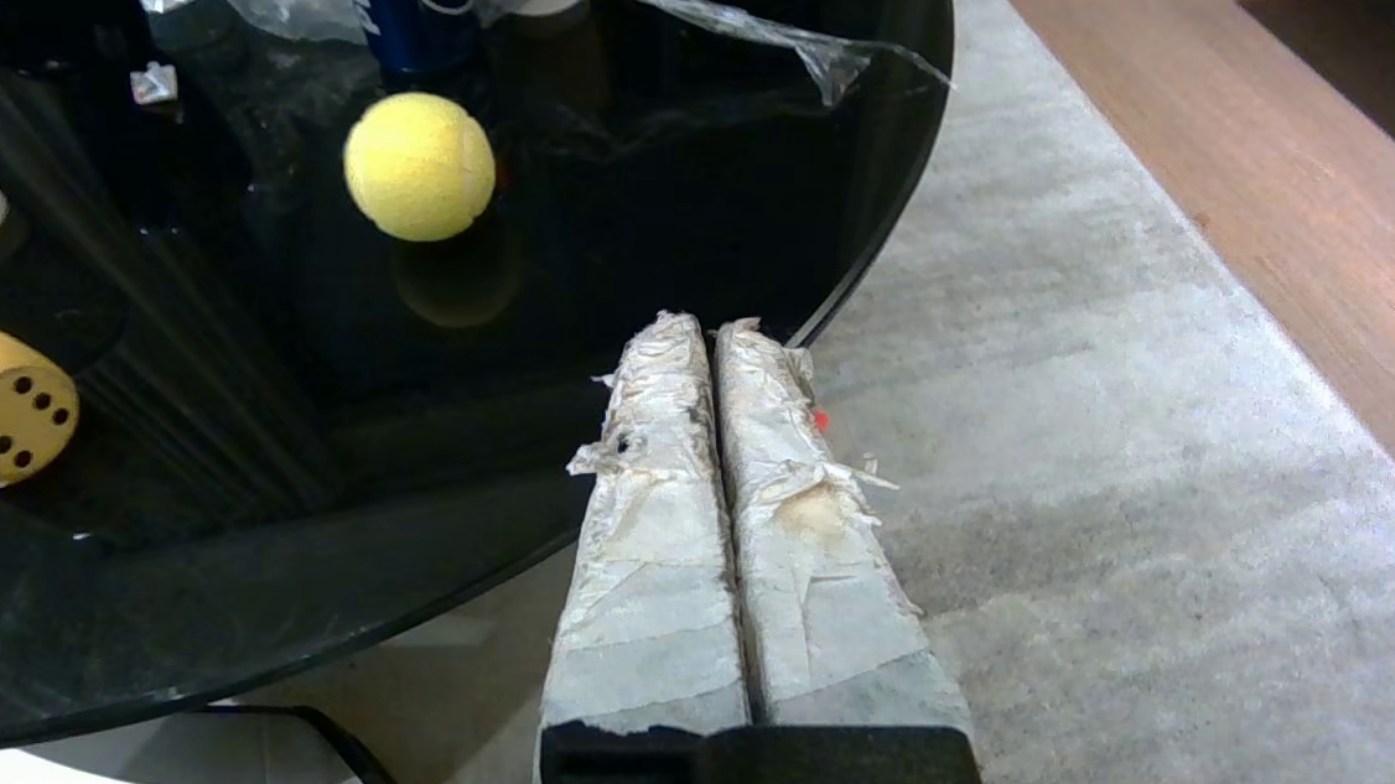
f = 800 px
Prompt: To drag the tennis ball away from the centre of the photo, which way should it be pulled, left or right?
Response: left

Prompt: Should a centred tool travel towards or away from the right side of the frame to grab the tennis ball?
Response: away from

